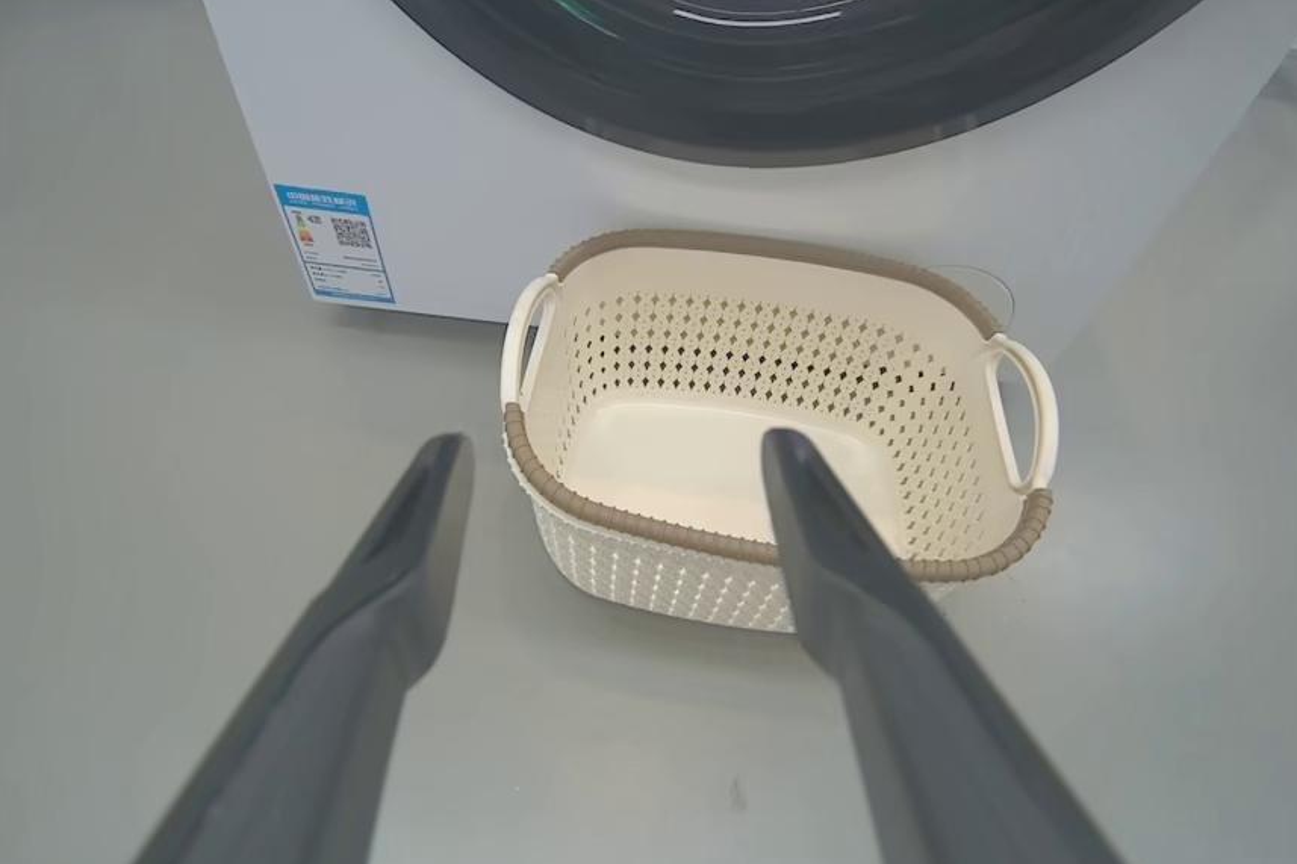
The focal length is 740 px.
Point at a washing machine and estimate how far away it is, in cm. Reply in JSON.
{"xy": [889, 24], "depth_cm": 34.7}
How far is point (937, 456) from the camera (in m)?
0.493
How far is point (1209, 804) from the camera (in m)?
0.425
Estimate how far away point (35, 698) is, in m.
0.421
